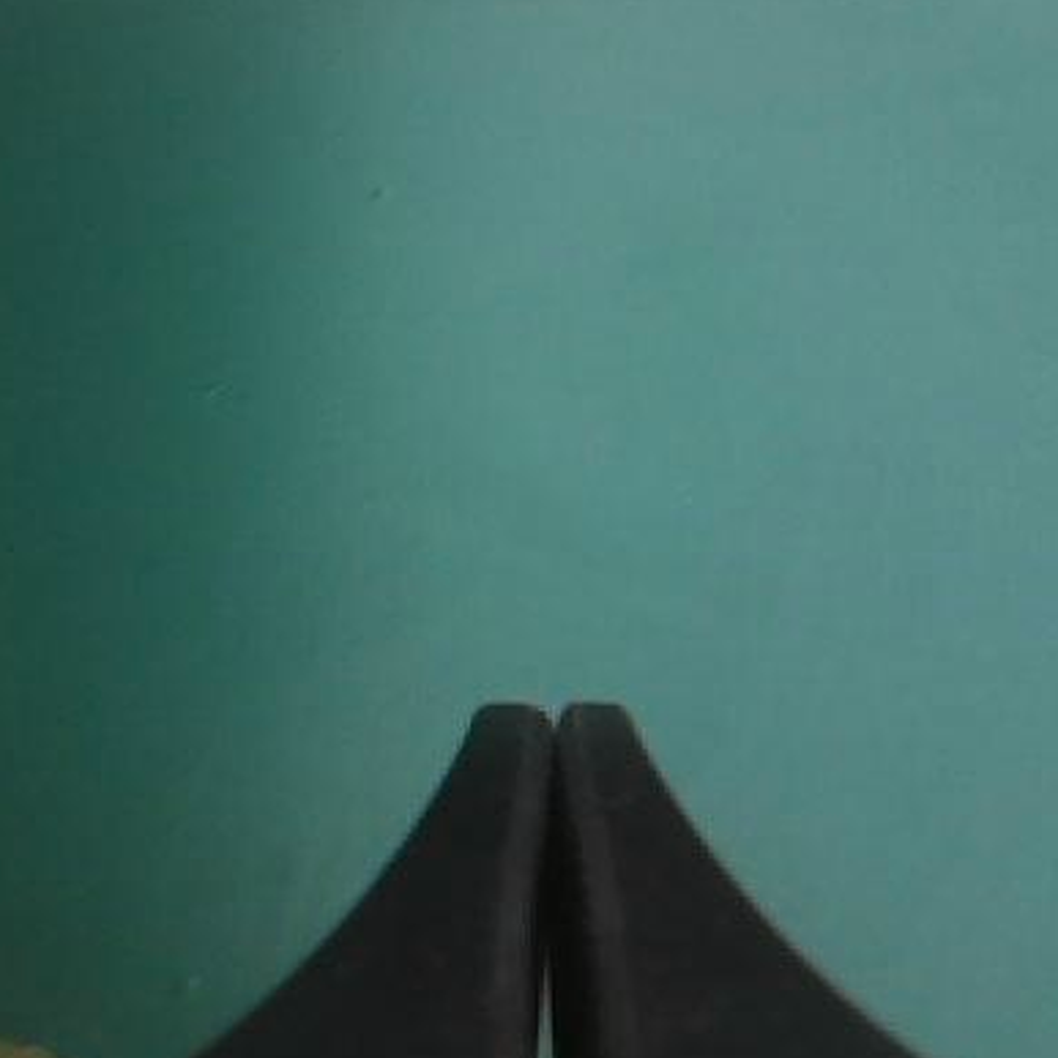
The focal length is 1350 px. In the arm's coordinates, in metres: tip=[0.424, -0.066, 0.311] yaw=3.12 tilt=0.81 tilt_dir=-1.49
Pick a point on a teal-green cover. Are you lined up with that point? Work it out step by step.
Teal-green cover: pixel (255, 332)
Where the gripper would land if lowered straight down: (625, 987)
Offset right in the image ≈ -0.113 m
Offset up in the image ≈ 0.188 m
Image right, in the arm's axes = (cos(yaw), sin(yaw)) = (cos(3.12), sin(3.12)) = (-1.000, 0.022)
Image up, in the arm's axes = (-sin(yaw), cos(yaw)) = (-0.022, -1.000)
Move = offset right * image right + offset up * image up = -0.113 * (-1.000, 0.022) + 0.188 * (-0.022, -1.000) = (0.109, -0.190) m
New position = tip + move = (0.424, -0.066) + (0.109, -0.190) = (0.533, -0.256) m
Length of the move = sqrt(0.109^2 + (-0.190)^2) = 0.219 m
Lined up (within 0.02 m)? 0.219 >= 0.02, so no
